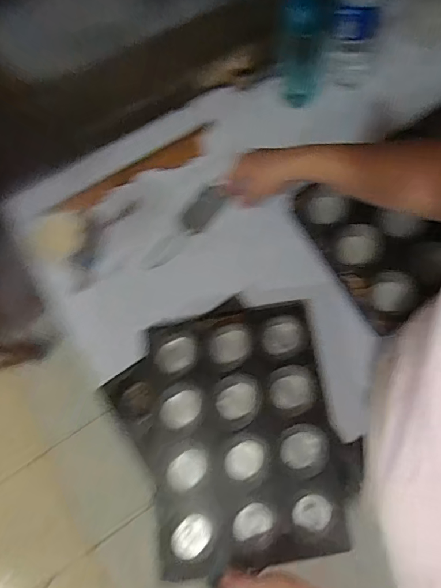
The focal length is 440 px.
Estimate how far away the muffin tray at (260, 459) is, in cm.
64.4
